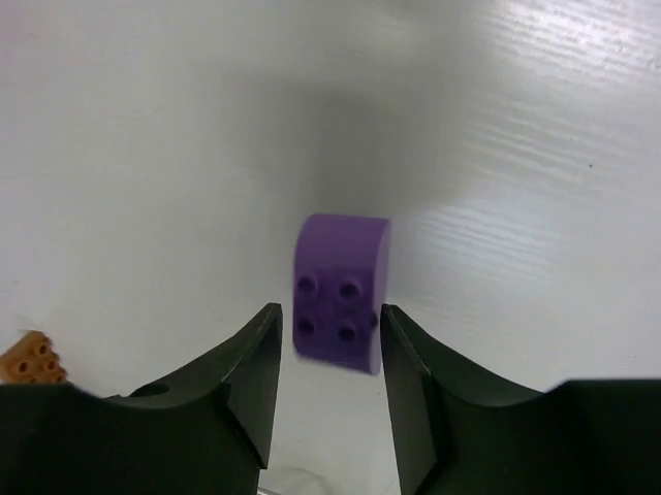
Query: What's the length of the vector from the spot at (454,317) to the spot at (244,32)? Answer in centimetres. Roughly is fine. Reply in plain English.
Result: The estimated distance from the spot at (244,32) to the spot at (454,317) is 15 centimeters.
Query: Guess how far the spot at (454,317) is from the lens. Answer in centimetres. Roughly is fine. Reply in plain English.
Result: The spot at (454,317) has a depth from the camera of 20 centimeters.
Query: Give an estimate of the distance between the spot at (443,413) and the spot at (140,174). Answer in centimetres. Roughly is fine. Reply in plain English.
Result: Taking depth into account, the spot at (443,413) and the spot at (140,174) are 18 centimeters apart.
